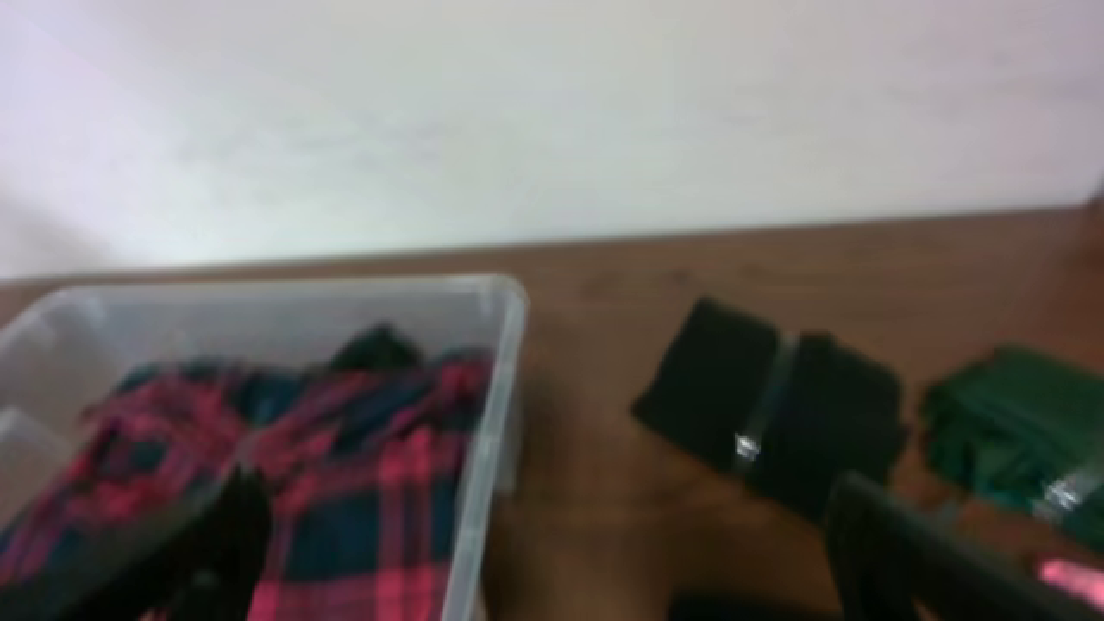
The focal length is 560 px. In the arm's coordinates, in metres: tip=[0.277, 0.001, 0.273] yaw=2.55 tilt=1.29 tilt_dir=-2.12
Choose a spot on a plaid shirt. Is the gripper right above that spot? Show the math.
Plaid shirt: at (351, 437)
Going straight down, the gripper lands: below the image
Error right in the image: about -0.145 m
Error up in the image: about 0.152 m
Image right, in the arm's axes = (cos(yaw), sin(yaw)) = (cos(2.55), sin(2.55)) = (-0.830, 0.558)
Image up, in the arm's axes = (-sin(yaw), cos(yaw)) = (-0.558, -0.830)
Move = error right * image right + error up * image up = -0.145 * (-0.830, 0.558) + 0.152 * (-0.558, -0.830) = (0.036, -0.207) m
Goal = tip + move = (0.277, 0.001) + (0.036, -0.207) = (0.313, -0.206) m
Distance to move = sqrt(0.036^2 + (-0.207)^2) = 0.210 m
Lined up (within 0.02 m)? 0.210 >= 0.02, so no
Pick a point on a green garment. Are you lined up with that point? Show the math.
Green garment: at (1013, 413)
Going straight down, the gripper lands: below the image
Error right in the image: about 0.267 m
Error up in the image: about 0.180 m
Image right, in the arm's axes = (cos(yaw), sin(yaw)) = (cos(2.55), sin(2.55)) = (-0.830, 0.558)
Image up, in the arm's axes = (-sin(yaw), cos(yaw)) = (-0.558, -0.830)
Move = error right * image right + error up * image up = 0.267 * (-0.830, 0.558) + 0.180 * (-0.558, -0.830) = (-0.322, 0.000) m
Goal = tip + move = (0.277, 0.001) + (-0.322, 0.000) = (-0.045, 0.001) m
Distance to move = sqrt((-0.322)^2 + 0.000^2) = 0.322 m
Lined up (within 0.02 m)? 0.322 >= 0.02, so no
